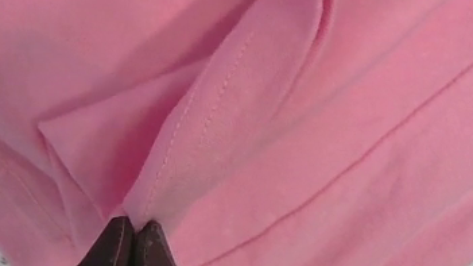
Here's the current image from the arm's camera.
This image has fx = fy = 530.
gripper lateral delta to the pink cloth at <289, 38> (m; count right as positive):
0.046
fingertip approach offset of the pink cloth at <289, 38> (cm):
4.8
